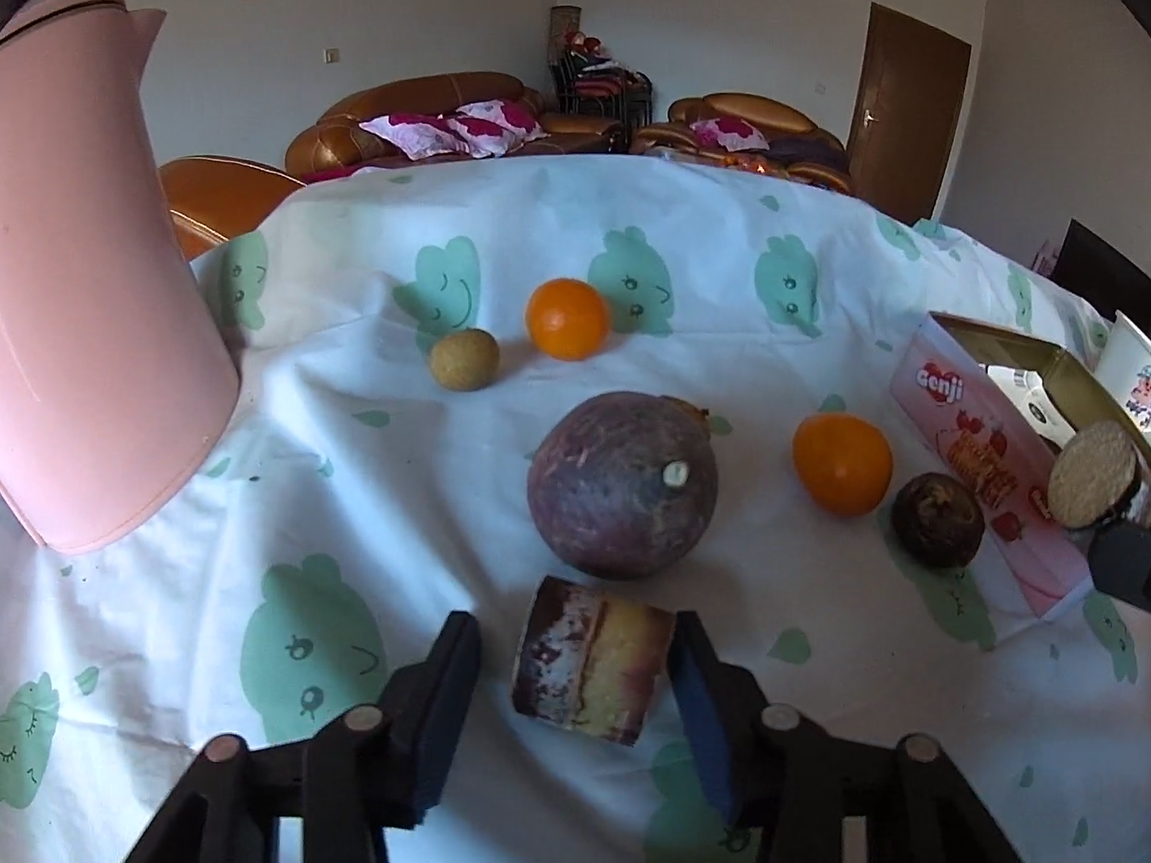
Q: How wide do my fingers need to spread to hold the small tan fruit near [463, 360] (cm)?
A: 2.8
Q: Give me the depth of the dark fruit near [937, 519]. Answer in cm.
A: 13.7
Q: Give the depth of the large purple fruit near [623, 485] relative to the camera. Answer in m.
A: 0.110
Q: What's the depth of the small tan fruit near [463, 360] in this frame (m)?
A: 0.179
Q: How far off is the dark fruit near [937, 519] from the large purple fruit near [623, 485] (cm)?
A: 11.9
